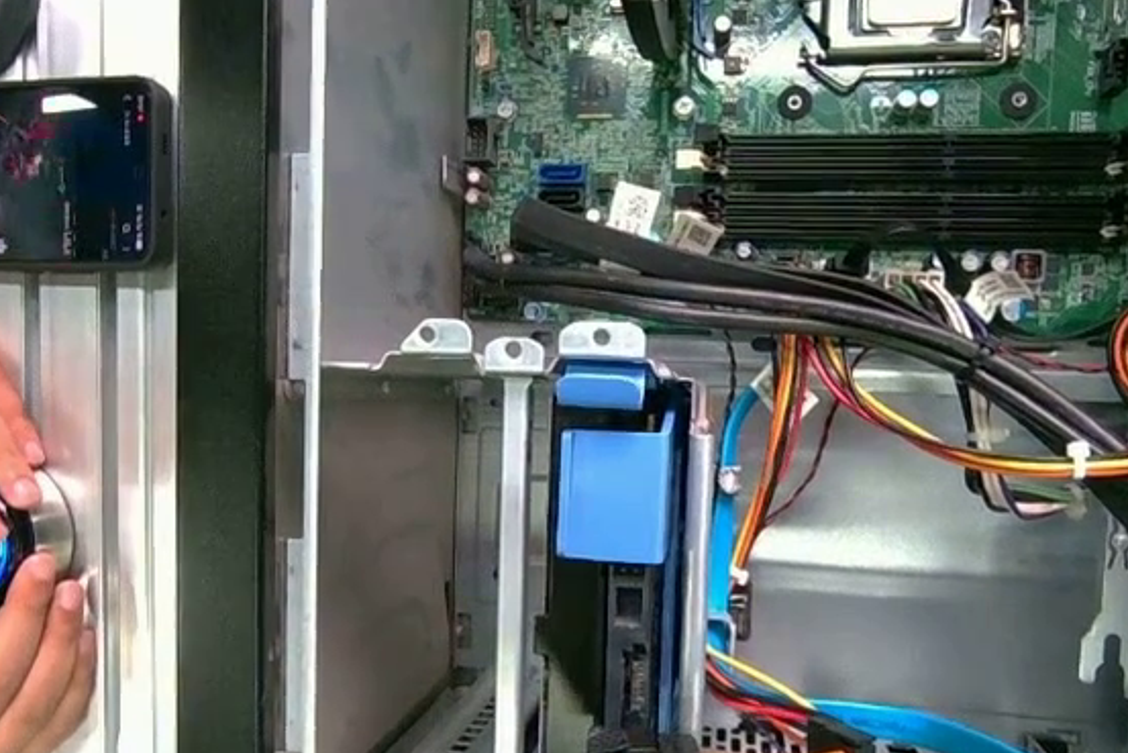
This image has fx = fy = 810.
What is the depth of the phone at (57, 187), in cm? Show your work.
Actual span ≈ 8.0 cm
Endpoints: (57, 80), (57, 268)
Span in pixels = 268 - 80 = 188 px
Depth = focal length × actual span / span in pixels = 810 × 8.0 / 188 = 34.5 cm
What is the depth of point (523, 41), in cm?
30.0
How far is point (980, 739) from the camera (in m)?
0.283
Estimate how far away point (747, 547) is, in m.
0.248
